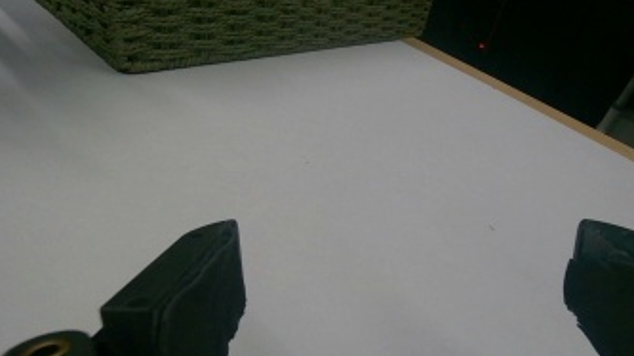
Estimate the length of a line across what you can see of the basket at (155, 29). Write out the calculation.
Actual span ≈ 36.6 cm
Edge pixels: (71, 29), (421, 29)
Span in the image = 421 - 71 = 350 px
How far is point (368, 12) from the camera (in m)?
0.434
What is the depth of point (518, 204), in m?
0.286
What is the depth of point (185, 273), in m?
0.072
